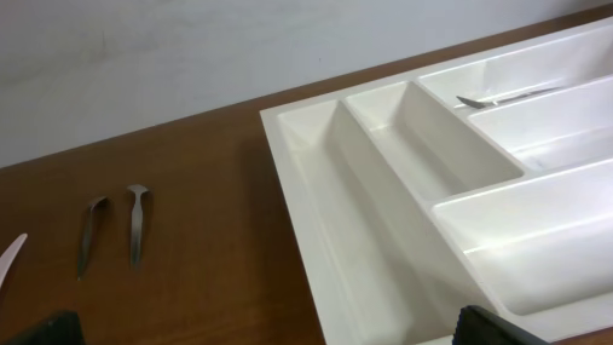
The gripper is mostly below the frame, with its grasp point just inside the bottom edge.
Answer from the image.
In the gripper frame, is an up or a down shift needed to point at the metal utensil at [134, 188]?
Down
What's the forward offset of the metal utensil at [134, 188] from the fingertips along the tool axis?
357 mm
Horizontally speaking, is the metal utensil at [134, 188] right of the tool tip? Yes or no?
No
